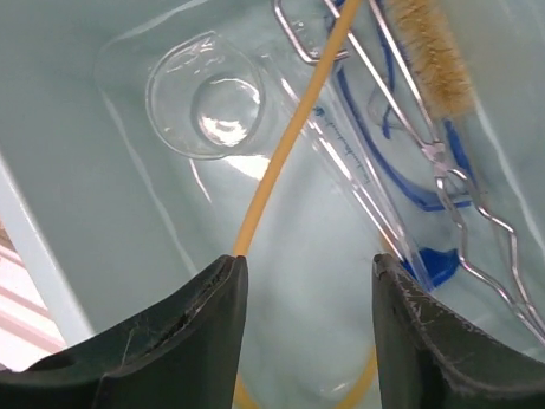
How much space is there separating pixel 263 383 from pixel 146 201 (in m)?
0.137

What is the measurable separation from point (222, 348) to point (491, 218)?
0.235 m

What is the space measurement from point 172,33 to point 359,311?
0.657 ft

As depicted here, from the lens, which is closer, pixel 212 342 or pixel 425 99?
pixel 212 342

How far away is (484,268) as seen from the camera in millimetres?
310

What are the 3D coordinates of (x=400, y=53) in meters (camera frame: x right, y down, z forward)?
(0.071, -0.084, 0.272)

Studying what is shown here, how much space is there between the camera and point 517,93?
8.40 inches

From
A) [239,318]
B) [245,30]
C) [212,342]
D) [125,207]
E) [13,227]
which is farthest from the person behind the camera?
[245,30]

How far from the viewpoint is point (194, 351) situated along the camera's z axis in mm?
94

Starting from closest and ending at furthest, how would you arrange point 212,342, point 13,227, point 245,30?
1. point 212,342
2. point 13,227
3. point 245,30

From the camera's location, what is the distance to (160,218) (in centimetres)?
30.4

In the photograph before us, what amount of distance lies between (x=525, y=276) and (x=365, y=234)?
0.336 feet

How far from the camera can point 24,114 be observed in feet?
0.686

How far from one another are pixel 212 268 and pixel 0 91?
0.126m

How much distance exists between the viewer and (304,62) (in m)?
0.301

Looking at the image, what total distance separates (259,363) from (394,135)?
0.166 metres

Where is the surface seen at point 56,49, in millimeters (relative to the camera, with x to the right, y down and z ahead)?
(-99, -72, 245)

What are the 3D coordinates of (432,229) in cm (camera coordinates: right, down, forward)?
(10.0, 1.6, 30.8)

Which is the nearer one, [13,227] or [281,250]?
[13,227]

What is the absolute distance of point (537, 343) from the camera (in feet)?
1.006

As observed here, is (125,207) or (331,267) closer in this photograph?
(125,207)

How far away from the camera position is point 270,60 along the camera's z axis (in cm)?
30.8

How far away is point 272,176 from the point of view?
30.5 cm
